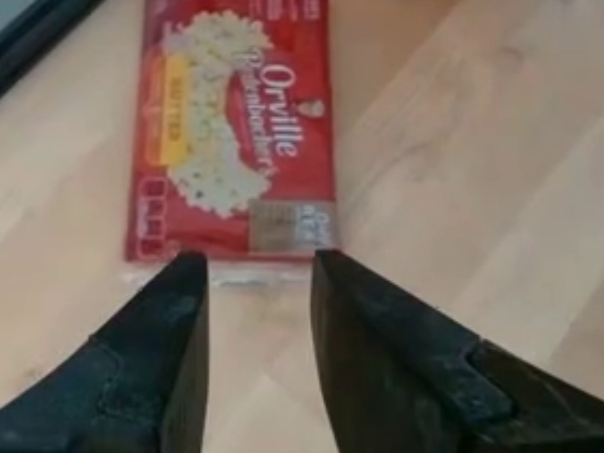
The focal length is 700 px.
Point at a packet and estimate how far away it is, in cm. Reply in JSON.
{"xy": [234, 190], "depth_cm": 34.6}
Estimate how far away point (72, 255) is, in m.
0.353
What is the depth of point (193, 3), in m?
0.386
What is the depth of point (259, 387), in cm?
32.2
